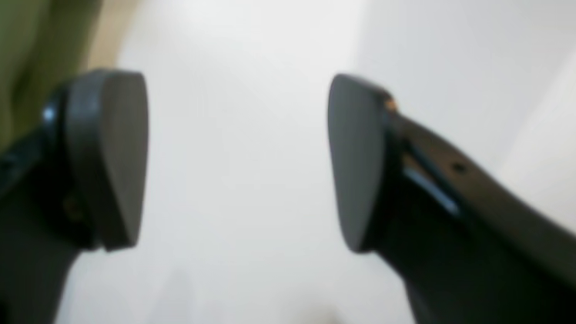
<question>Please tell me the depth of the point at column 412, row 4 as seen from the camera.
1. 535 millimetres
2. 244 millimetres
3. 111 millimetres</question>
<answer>2</answer>
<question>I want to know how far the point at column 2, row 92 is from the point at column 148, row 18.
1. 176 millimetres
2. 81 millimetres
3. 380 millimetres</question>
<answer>2</answer>
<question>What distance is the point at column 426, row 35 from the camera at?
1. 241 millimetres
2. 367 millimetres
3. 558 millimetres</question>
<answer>1</answer>
